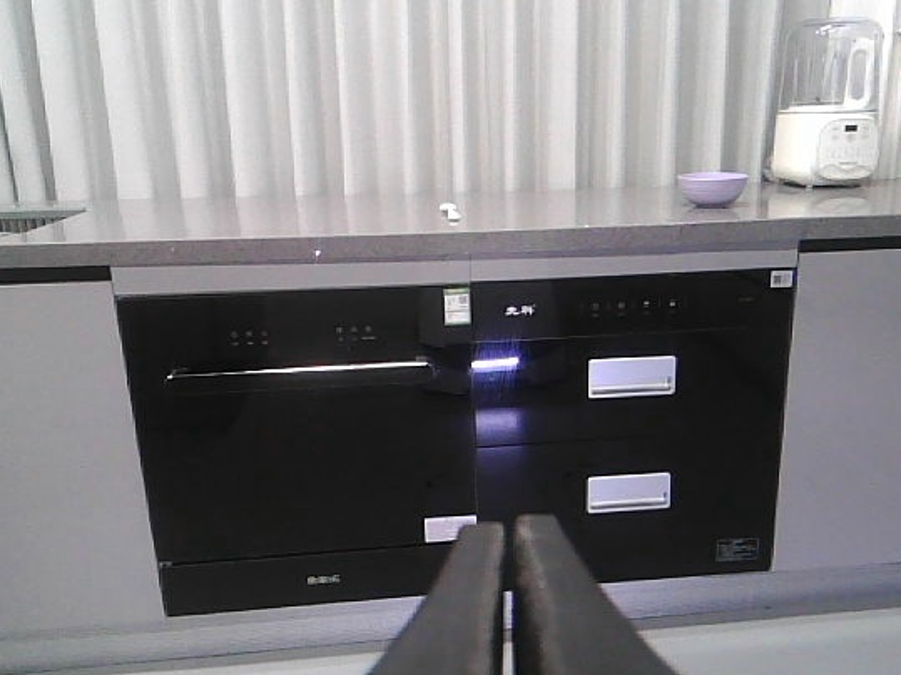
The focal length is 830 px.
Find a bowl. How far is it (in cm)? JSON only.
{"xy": [706, 187], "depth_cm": 155.2}
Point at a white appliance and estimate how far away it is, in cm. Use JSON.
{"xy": [828, 109], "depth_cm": 182.5}
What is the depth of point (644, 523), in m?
1.601
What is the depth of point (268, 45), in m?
1.883
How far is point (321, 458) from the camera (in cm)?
147.3
